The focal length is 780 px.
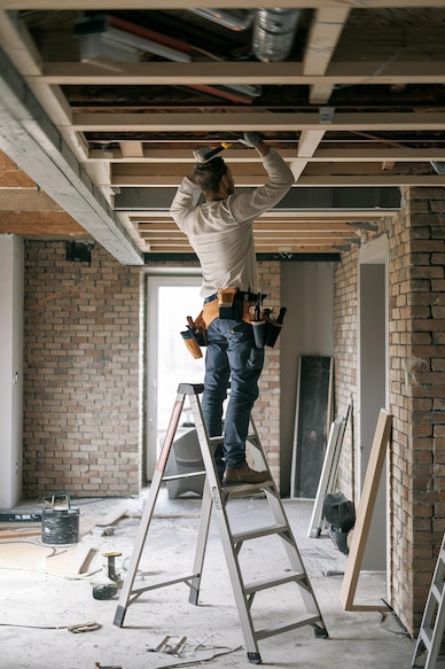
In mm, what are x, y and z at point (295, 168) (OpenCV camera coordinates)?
(361, -824, 3868)

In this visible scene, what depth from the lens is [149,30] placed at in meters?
2.29

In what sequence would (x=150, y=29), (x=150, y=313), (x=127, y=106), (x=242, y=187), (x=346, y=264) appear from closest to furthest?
(x=150, y=29) < (x=127, y=106) < (x=242, y=187) < (x=346, y=264) < (x=150, y=313)

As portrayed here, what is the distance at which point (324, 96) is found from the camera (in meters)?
2.86

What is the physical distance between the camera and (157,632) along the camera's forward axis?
4.75 m

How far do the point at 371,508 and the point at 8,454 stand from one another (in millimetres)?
4275

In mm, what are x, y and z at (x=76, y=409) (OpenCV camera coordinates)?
(-1659, 846, 8858)

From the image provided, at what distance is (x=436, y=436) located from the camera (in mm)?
4625

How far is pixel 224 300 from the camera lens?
3.84 m

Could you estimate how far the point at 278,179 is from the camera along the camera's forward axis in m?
3.38

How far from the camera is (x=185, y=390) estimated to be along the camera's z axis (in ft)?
14.6

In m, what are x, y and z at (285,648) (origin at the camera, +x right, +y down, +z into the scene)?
(0.36, 1.81, 4.51)

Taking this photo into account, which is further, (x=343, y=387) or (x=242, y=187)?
(x=343, y=387)

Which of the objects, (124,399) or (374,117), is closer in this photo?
(374,117)

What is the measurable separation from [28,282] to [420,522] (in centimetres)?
569

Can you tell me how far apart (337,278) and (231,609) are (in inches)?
173

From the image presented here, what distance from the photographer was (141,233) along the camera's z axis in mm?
6345

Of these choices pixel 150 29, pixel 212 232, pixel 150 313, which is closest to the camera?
pixel 150 29

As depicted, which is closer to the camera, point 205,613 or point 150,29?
point 150,29

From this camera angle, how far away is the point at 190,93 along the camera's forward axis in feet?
9.64

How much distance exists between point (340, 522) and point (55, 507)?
2674mm

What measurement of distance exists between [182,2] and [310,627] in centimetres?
402

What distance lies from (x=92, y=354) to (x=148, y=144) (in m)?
5.40
